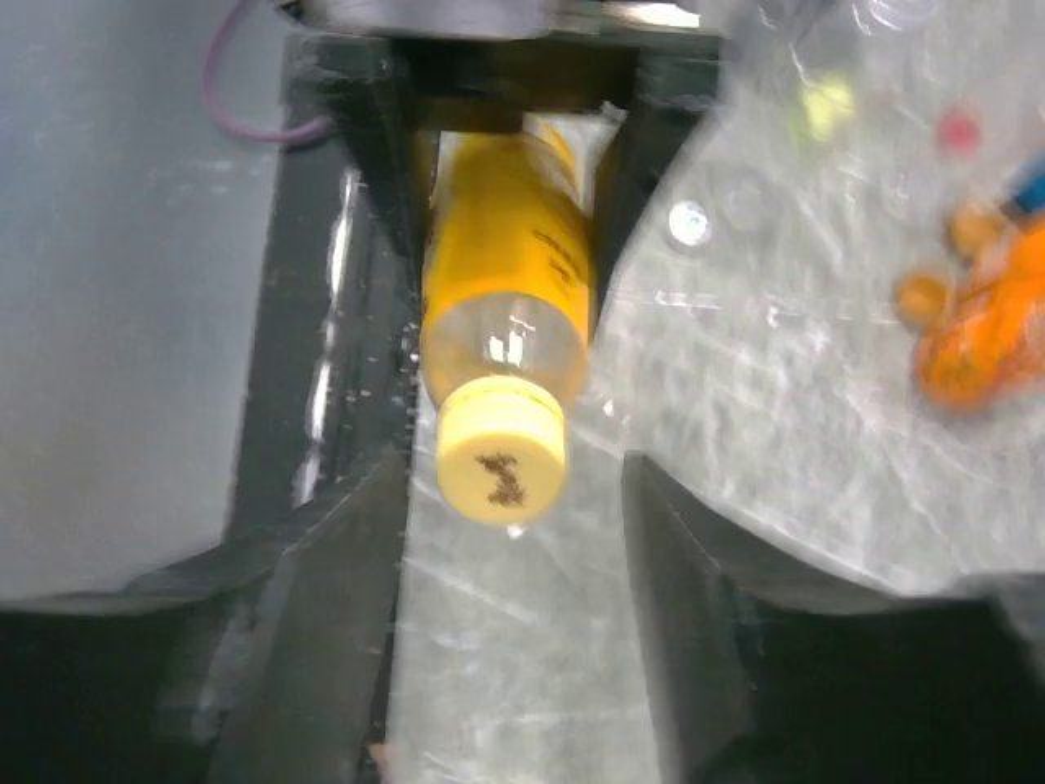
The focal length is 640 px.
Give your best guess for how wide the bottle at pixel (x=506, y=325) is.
About 4.8 centimeters.

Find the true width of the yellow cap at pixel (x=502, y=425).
About 2.9 centimeters.

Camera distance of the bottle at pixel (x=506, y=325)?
About 17.0 centimeters.

